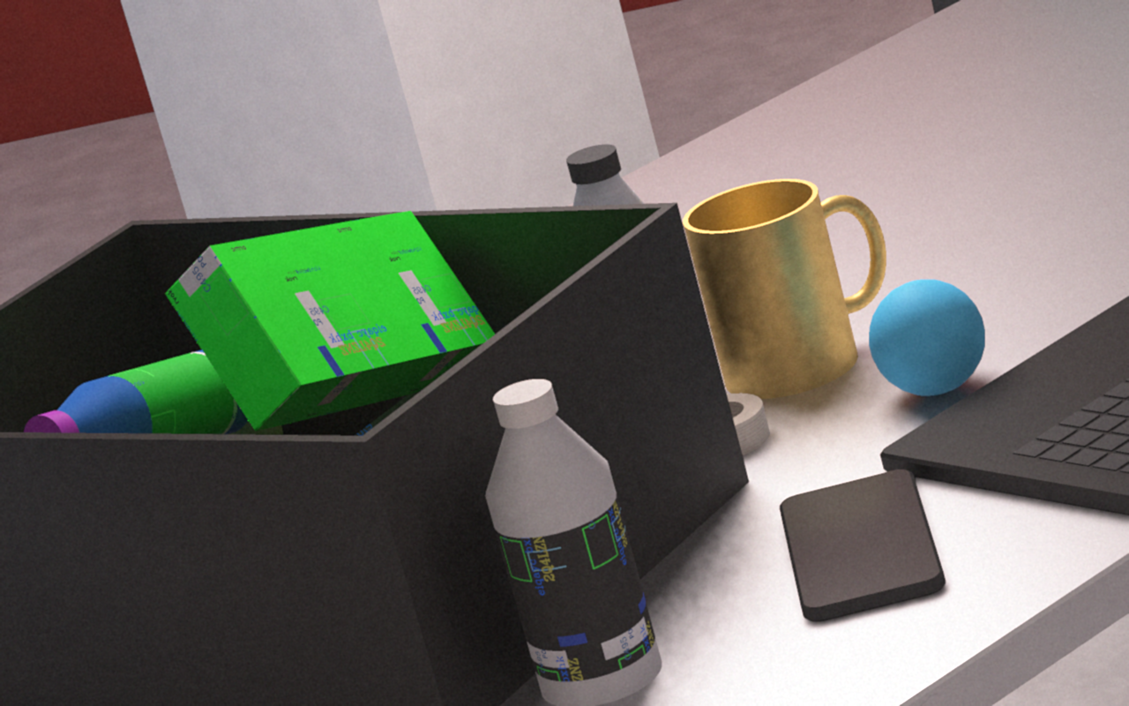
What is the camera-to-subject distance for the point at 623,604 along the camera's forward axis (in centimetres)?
192.7

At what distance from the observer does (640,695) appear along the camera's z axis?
193.4 cm

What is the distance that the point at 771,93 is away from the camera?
5.17 m

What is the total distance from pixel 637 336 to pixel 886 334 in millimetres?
181

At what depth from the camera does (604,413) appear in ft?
6.70

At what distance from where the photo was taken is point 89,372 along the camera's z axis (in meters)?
2.29

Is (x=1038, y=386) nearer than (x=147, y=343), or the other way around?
(x=1038, y=386)

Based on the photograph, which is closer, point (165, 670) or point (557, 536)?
point (557, 536)

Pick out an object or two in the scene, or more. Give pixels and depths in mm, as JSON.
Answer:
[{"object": "mug", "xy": [779, 284], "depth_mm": 2239}, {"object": "ball", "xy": [927, 337], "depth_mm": 2166}]

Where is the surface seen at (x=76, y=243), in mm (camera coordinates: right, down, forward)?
(-680, -153, 5353)

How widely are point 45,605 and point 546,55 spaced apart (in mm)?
1895

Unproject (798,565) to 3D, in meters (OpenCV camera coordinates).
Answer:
(0.123, 0.111, 2.013)

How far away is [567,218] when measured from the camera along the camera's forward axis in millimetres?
2137

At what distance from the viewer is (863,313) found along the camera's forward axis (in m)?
2.36

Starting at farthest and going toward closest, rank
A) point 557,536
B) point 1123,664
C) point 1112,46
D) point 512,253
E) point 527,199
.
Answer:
point 527,199 > point 1123,664 > point 1112,46 > point 512,253 > point 557,536

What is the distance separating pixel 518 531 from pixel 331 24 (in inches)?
77.56

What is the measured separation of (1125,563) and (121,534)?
0.52 m

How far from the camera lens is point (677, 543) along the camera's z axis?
2098 millimetres
